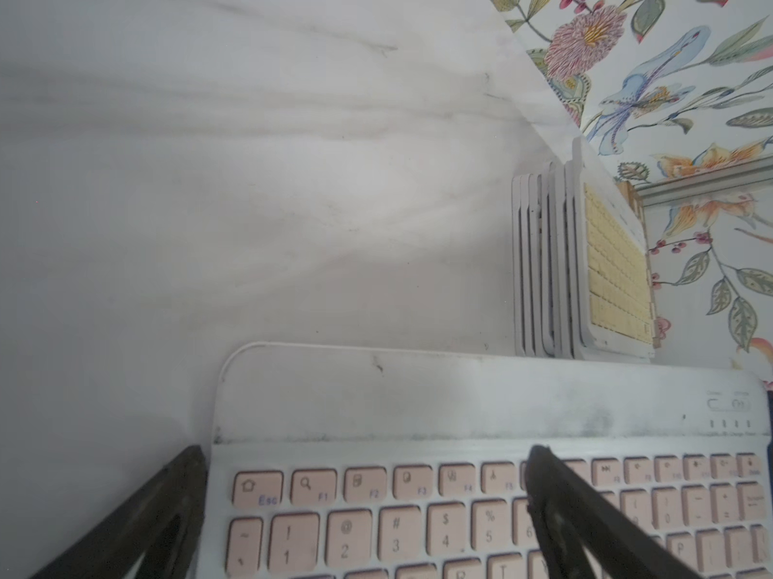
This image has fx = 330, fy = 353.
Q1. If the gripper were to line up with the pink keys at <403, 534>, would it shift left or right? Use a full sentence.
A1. Relative to the end effector, the pink keys at <403, 534> falls on the right.

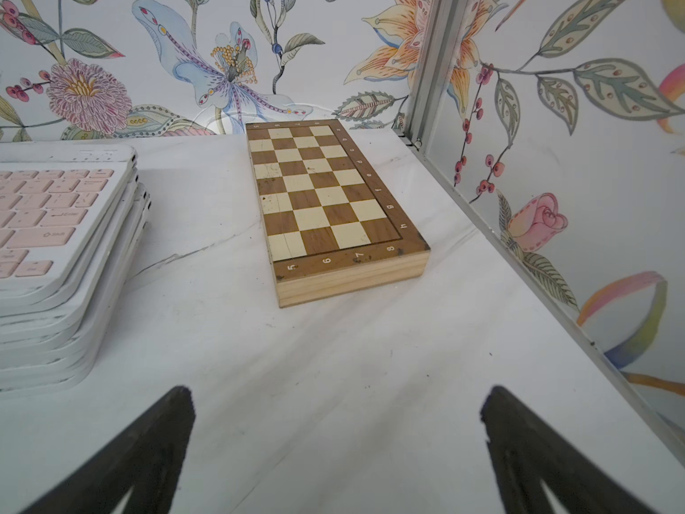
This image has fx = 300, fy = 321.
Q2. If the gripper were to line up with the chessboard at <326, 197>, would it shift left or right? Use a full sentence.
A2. Relative to the end effector, the chessboard at <326, 197> falls on the left.

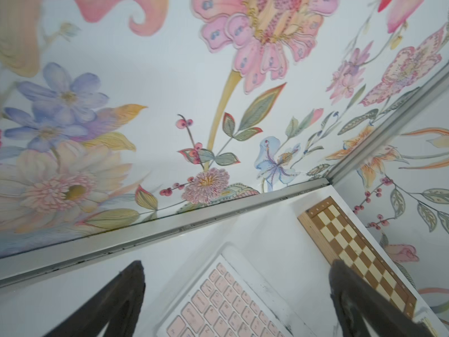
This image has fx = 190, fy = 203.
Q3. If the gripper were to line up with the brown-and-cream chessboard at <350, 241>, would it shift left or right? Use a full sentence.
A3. Relative to the end effector, the brown-and-cream chessboard at <350, 241> falls on the right.

